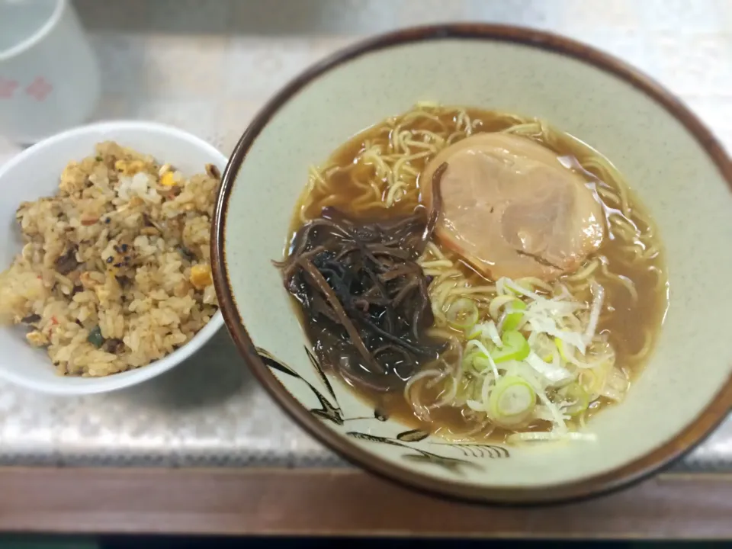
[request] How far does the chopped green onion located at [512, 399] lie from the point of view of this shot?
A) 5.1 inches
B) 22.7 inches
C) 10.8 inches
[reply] C)
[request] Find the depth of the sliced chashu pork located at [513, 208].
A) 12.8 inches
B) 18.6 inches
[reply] A)
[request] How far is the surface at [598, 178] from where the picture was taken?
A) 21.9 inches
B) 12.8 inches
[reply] B)
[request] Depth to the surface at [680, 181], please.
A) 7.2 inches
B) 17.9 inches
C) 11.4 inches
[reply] C)
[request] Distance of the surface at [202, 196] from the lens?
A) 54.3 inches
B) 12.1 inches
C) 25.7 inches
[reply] B)
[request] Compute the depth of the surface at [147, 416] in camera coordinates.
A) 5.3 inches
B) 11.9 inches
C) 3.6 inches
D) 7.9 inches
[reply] B)
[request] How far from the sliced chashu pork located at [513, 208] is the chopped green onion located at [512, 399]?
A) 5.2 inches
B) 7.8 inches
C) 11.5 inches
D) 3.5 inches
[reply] D)
